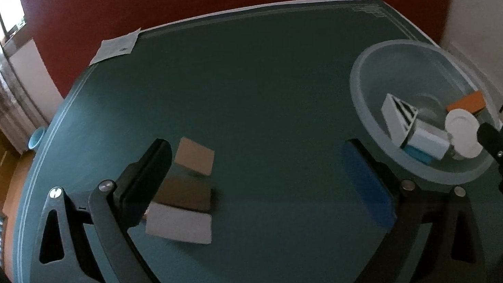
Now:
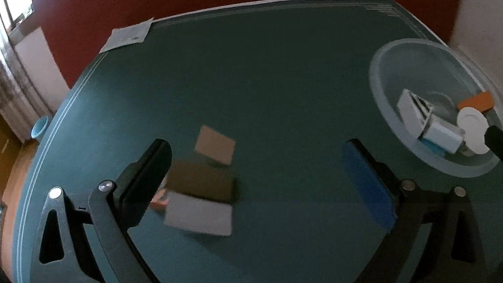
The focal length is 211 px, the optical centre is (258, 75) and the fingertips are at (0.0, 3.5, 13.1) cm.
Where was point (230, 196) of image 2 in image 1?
[209, 206]
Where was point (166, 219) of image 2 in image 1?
[147, 228]
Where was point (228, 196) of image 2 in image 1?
[207, 206]
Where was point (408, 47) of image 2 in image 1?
[394, 49]
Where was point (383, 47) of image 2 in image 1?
[367, 51]
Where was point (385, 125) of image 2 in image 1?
[366, 133]
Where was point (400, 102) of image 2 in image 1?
[384, 108]
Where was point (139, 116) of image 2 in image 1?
[128, 126]
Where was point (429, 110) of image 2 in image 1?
[413, 115]
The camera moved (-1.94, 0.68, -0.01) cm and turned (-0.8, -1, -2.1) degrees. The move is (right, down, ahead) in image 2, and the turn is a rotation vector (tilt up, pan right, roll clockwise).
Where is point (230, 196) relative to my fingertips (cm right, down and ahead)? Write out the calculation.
Same point in image 1: (209, 206)
Lens distortion: too large to triangulate
Depth by eye ≈ 15.0 cm
Right of the camera ≈ -2.3 cm
Down from the camera ≈ 9.8 cm
Offset = (right, down, depth) - fingertips = (-2.3, 9.8, 15.0) - (0.0, 3.5, 13.1) = (-2.3, 6.3, 1.9) cm
Between the fingers? no
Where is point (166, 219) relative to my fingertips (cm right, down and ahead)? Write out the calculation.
Same point in image 1: (147, 228)
Lens distortion: too large to triangulate
Depth by eye ≈ 11.3 cm
Right of the camera ≈ -6.5 cm
Down from the camera ≈ 10.2 cm
Offset = (right, down, depth) - fingertips = (-6.5, 10.2, 11.3) - (0.0, 3.5, 13.1) = (-6.5, 6.7, -1.8) cm
Between the fingers? no
